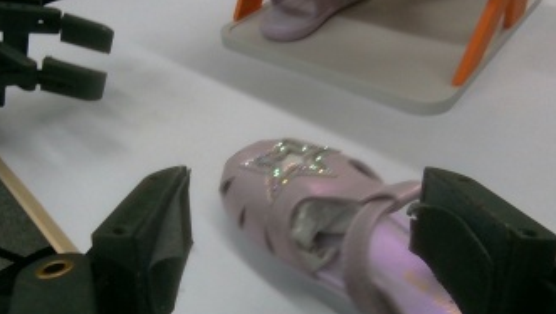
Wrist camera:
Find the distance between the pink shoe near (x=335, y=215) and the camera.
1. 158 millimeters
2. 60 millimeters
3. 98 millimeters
1.
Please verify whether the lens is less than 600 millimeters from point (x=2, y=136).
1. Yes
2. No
1.
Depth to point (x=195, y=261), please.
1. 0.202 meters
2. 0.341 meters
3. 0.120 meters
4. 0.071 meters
1.
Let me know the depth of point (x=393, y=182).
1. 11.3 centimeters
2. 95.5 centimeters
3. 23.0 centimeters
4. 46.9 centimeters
3.
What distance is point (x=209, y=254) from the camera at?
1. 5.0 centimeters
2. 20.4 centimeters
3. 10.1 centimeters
2.
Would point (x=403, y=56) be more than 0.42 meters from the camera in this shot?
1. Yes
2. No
2.
